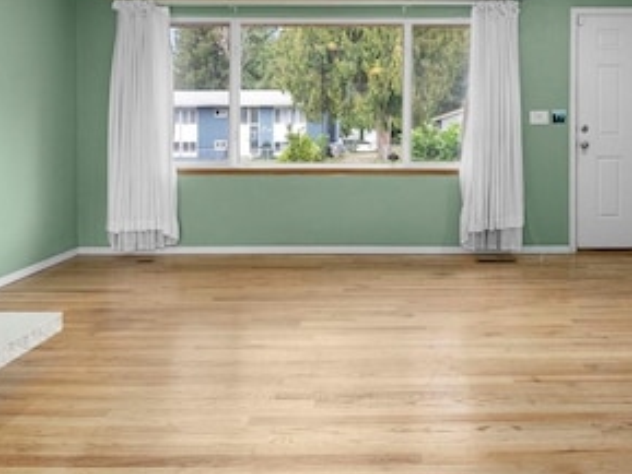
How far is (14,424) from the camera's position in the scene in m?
2.78

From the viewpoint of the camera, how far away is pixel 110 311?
172 inches

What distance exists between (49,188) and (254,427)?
3.72 m

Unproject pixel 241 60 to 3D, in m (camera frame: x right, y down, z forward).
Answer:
(-0.63, -1.55, 5.92)

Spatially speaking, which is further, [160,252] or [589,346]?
[160,252]

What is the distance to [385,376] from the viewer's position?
3.09m

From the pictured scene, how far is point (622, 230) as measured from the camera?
5685 millimetres

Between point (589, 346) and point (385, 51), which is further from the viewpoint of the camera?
point (385, 51)

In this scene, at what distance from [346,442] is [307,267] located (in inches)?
120

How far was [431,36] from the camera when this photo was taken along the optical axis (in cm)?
568

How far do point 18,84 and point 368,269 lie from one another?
2907mm

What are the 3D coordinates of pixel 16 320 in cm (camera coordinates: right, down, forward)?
(-120, 32, 304)

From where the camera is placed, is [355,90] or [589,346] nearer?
[589,346]

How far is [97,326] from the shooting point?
4.05 metres

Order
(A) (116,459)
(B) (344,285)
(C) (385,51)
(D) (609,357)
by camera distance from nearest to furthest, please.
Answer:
(A) (116,459), (D) (609,357), (B) (344,285), (C) (385,51)

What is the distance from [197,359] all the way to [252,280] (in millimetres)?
1666

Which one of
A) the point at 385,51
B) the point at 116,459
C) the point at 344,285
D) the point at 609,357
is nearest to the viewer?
the point at 116,459

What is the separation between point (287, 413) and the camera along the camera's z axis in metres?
2.76

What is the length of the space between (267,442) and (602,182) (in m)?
4.25

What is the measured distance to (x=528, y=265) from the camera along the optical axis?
209 inches

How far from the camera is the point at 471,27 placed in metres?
5.50

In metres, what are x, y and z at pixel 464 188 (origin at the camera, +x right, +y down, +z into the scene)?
(1.27, -0.41, 5.64)

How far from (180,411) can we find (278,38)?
3.86 m
